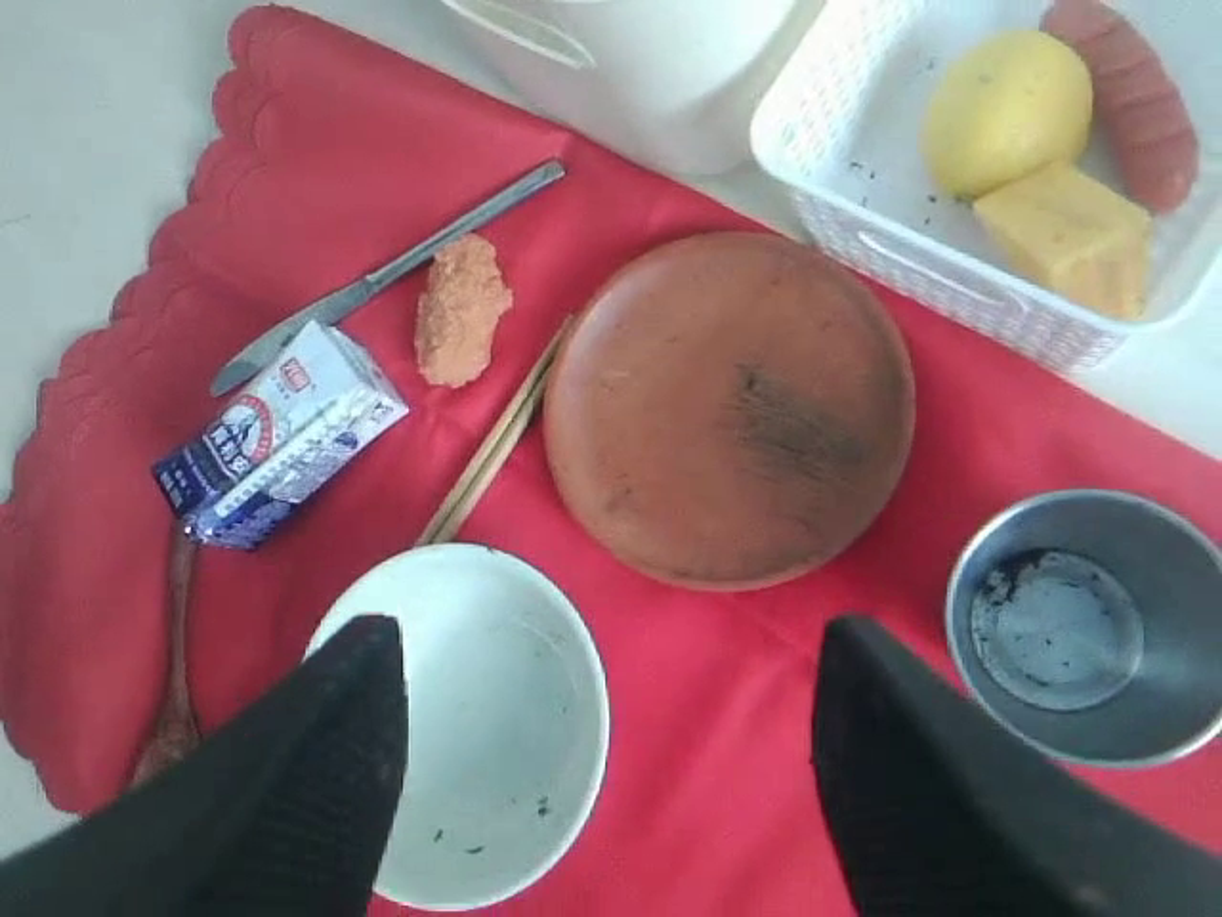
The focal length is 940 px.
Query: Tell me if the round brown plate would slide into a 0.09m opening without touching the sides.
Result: no
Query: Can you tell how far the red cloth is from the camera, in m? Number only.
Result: 0.474
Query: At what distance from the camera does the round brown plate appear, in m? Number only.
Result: 0.385
